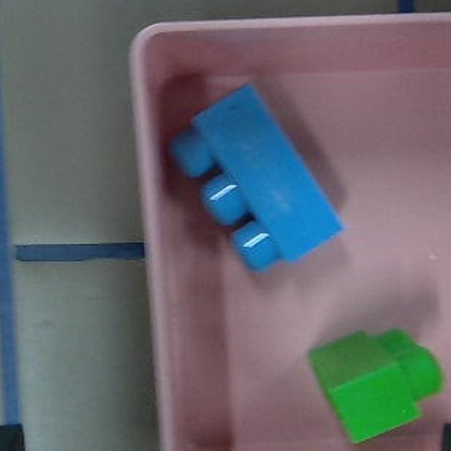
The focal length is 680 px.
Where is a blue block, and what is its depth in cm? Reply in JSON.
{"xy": [263, 187], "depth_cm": 37.2}
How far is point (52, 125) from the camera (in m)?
0.406
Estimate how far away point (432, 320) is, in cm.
41.3
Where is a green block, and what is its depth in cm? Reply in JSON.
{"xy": [375, 378], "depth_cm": 34.8}
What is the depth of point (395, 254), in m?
0.411
